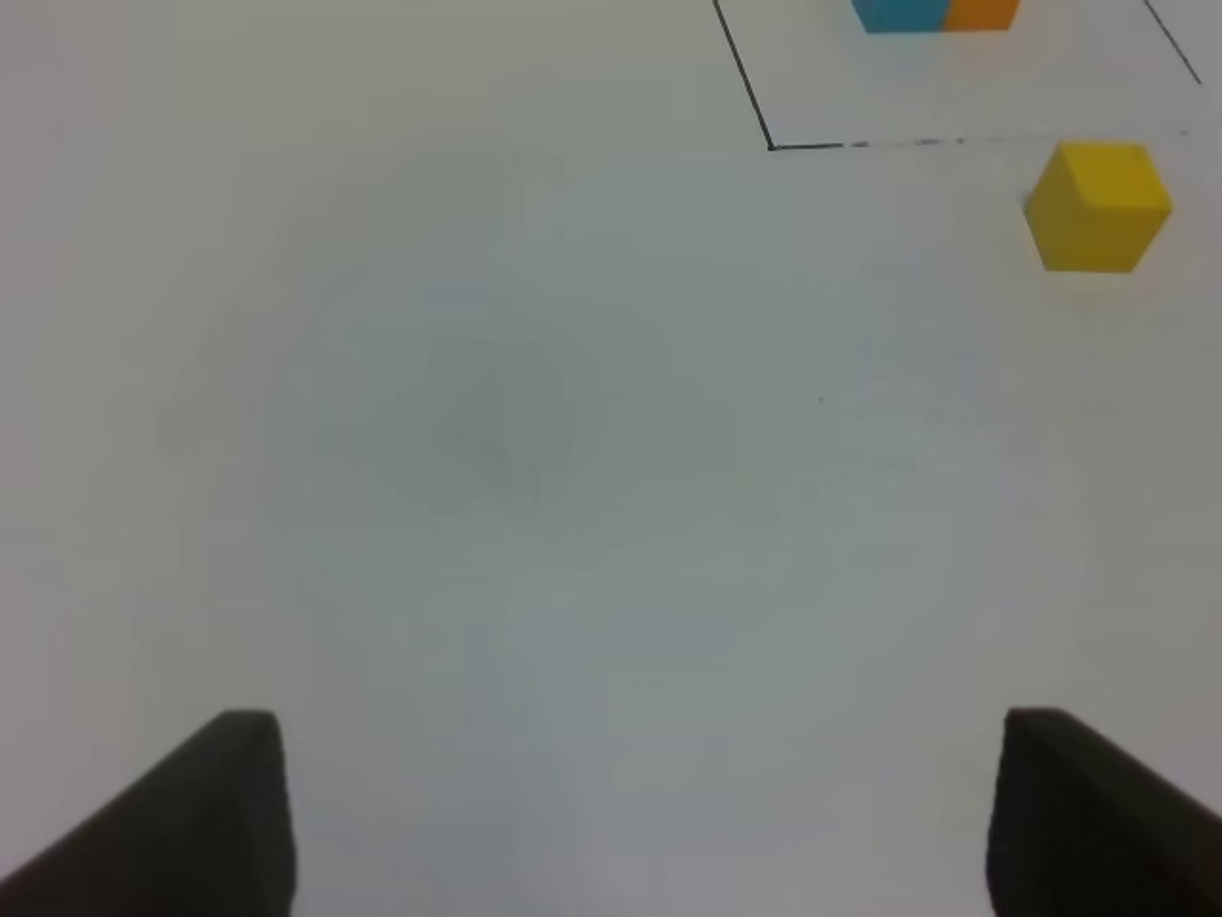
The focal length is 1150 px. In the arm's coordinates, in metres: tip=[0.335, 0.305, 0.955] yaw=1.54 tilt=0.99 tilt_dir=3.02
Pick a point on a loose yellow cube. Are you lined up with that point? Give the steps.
Loose yellow cube: at (1096, 205)
Spot straight below the gripper: below the picture
Gap right in the picture ≈ 0.222 m
Gap up in the picture ≈ 0.307 m
Picture right, in the arm's axes = (cos(yaw), sin(yaw)) = (cos(1.54), sin(1.54)) = (0.031, 1.000)
Picture up, in the arm's axes = (-sin(yaw), cos(yaw)) = (-1.000, 0.031)
Move = gap right × picture right + gap up × picture up = 0.222 × (0.031, 1.000) + 0.307 × (-1.000, 0.031) = (-0.300, 0.232) m
New position = tip + move = (0.335, 0.305) + (-0.300, 0.232) = (0.035, 0.537) m
Length of the move = √((-0.300)² + 0.232²) = 0.379 m
Lined up (within 0.02 m)? 0.379 ≥ 0.02, so no
